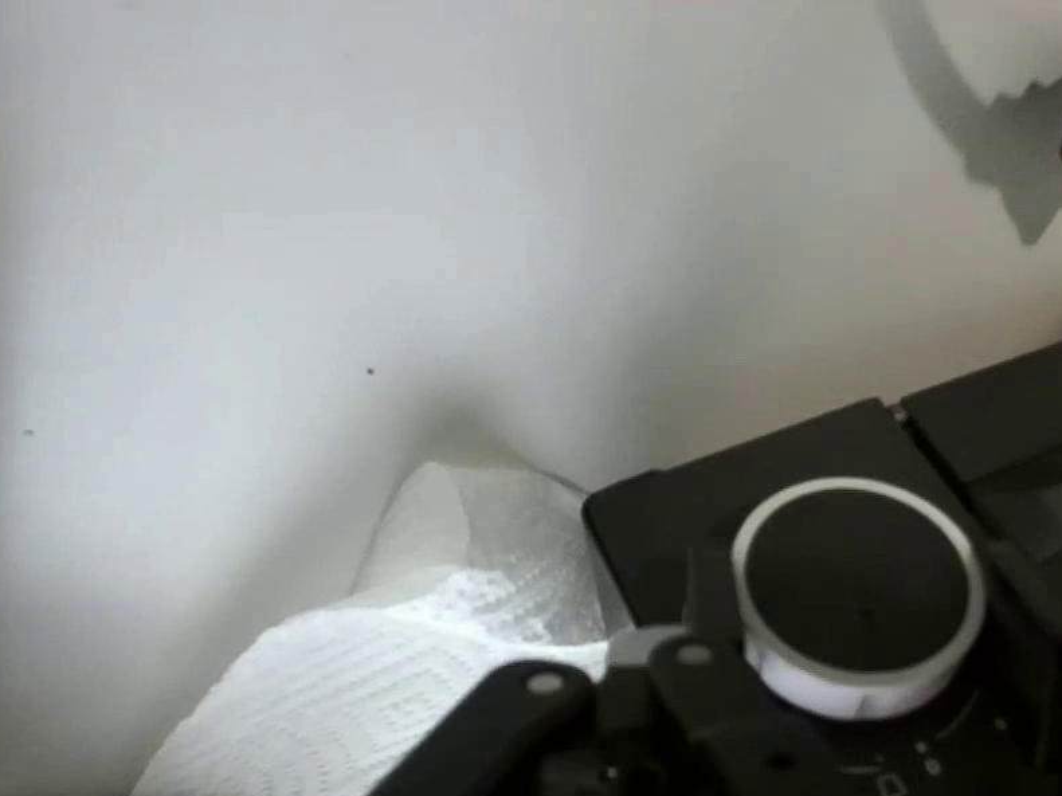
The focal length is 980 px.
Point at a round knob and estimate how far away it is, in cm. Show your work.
Position in the image: (853, 555)
Endpoints: (858, 478), (858, 718)
Size in pixels = 718 - 478 = 240 px
Real size ≈ 4.1 cm
Distance from the camera = focal length · real size / size in pixels = 980 · 4.1 / 240 = 16.7 cm
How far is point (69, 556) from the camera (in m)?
0.18
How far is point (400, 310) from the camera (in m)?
0.18
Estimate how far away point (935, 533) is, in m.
0.17
